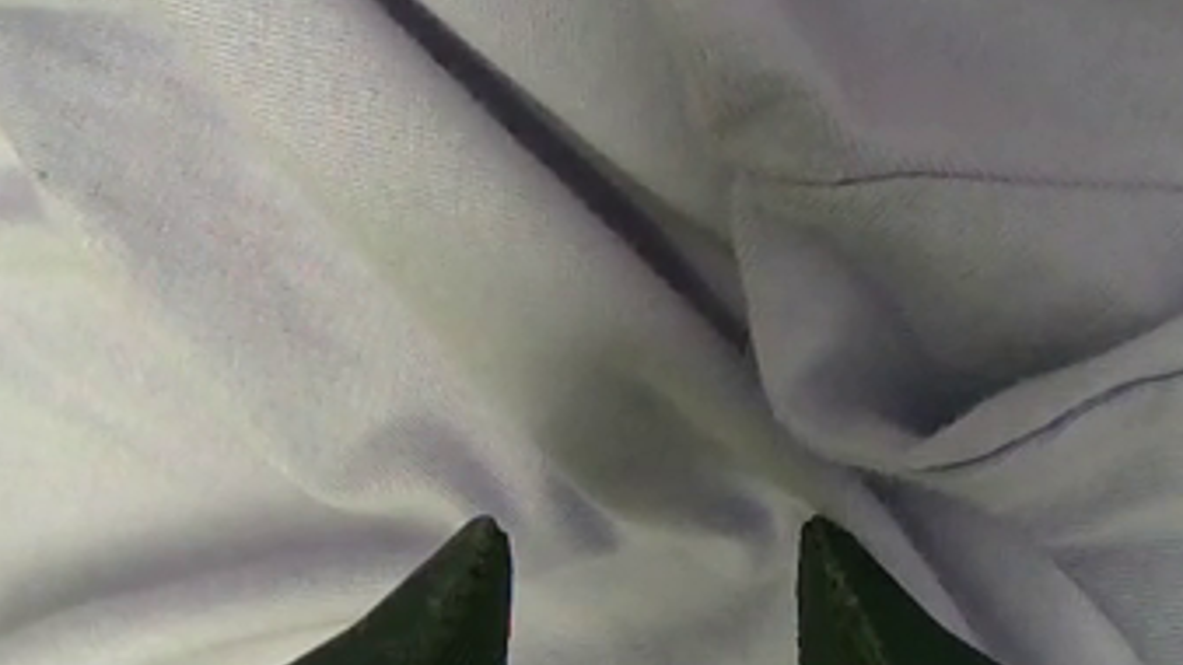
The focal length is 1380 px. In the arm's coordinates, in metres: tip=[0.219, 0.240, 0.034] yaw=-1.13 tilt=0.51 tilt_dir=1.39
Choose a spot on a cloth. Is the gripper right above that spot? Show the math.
Cloth: at (1055, 54)
Where the gripper would land: (710, 461)
Offset right in the image ≈ 0.032 m
Offset up in the image ≈ 0.054 m
Image right, in the arm's axes = (cos(yaw), sin(yaw)) = (cos(-1.13), sin(-1.13)) = (0.427, -0.904)
Image up, in the arm's axes = (-sin(yaw), cos(yaw)) = (0.904, 0.427)
Move = offset right · image right + offset up · image up = 0.032 · (0.427, -0.904) + 0.054 · (0.904, 0.427) = (0.062, -0.006) m
Target = tip + move = (0.219, 0.240) + (0.062, -0.006) = (0.281, 0.234) m
Length of the move = √(0.062² + (-0.006)²) = 0.062 m
Lined up (within 0.02 m)? 0.062 ≥ 0.02, so no
